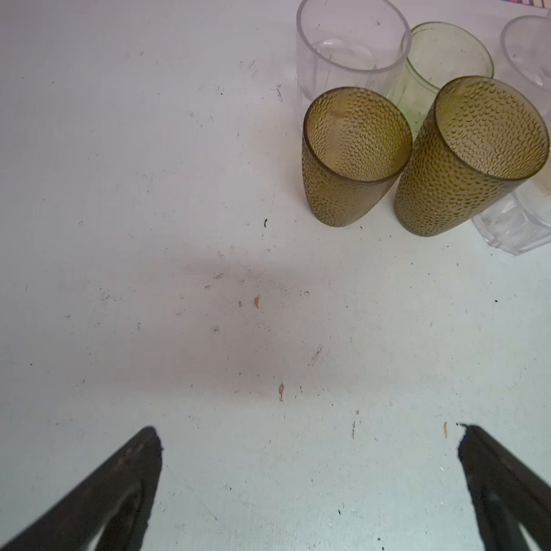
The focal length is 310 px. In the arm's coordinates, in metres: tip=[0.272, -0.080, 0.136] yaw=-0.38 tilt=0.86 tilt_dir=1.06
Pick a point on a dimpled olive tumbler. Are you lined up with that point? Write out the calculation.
Dimpled olive tumbler: at (483, 136)
Spot straight below the gripper: (279, 425)
Offset right in the picture ≈ 0.143 m
Offset up in the picture ≈ 0.186 m
Picture right, in the arm's axes = (cos(yaw), sin(yaw)) = (cos(-0.38), sin(-0.38)) = (0.929, -0.371)
Picture up, in the arm's axes = (-sin(yaw), cos(yaw)) = (0.371, 0.929)
Move = offset right · picture right + offset up · picture up = 0.143 · (0.929, -0.371) + 0.186 · (0.371, 0.929) = (0.202, 0.120) m
Target = tip + move = (0.272, -0.080) + (0.202, 0.120) = (0.474, 0.040) m
Distance to move = √(0.202² + 0.120²) = 0.235 m
Lined up (within 0.02 m)? 0.235 ≥ 0.02, so no
